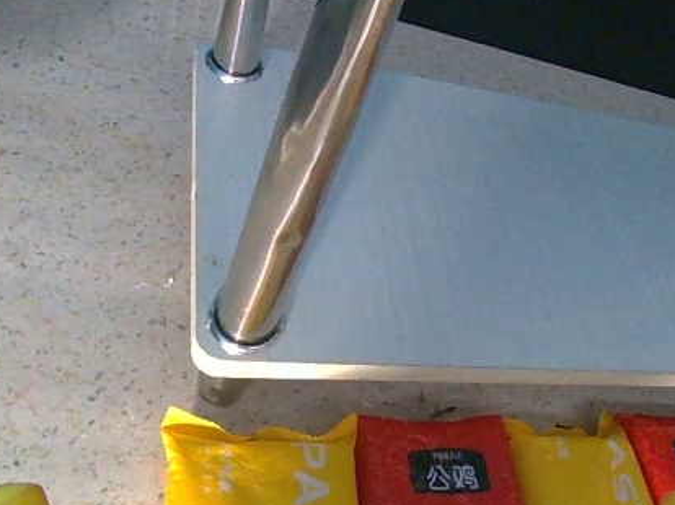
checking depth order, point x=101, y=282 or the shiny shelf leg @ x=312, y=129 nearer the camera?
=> shiny shelf leg @ x=312, y=129
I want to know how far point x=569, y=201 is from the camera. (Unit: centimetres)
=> 37.4
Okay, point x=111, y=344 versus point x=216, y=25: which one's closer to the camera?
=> point x=111, y=344
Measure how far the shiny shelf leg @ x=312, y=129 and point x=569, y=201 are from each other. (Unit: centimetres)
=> 24.7
